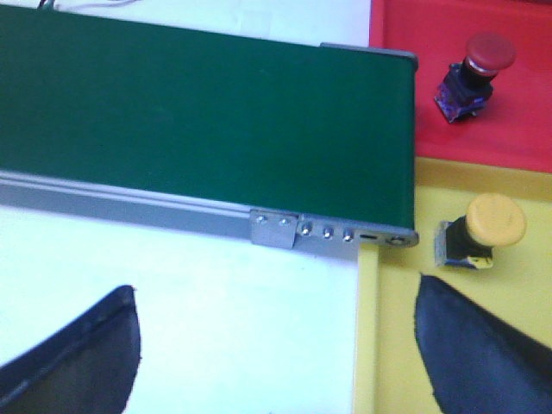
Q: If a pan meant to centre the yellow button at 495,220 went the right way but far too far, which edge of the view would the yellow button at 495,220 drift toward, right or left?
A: left
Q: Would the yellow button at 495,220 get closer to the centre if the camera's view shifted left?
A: no
